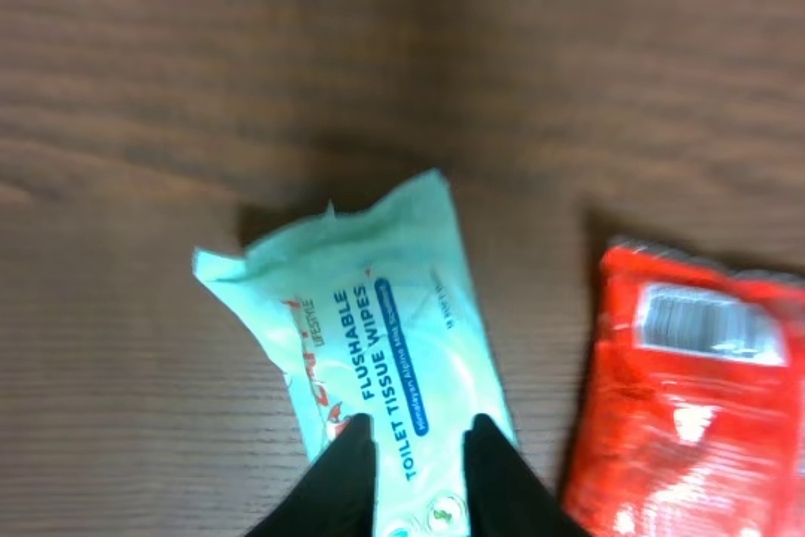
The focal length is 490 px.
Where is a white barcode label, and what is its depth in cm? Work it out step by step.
Pixel: (695, 321)
Edges: (637, 312), (779, 334)
Size in pixels = √((779 - 637)² + (334 - 312)²) = 144 px
Actual size ≈ 4.6 cm
Distance from the camera = focal length · actual size / size in pixels = 490 · 4.6 / 144 = 15.7 cm
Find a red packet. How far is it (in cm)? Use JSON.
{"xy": [734, 416], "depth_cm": 14.8}
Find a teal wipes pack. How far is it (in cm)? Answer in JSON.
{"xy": [333, 308], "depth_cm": 14.1}
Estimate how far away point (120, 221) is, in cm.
16.8
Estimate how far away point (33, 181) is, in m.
0.17
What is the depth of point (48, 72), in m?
0.17
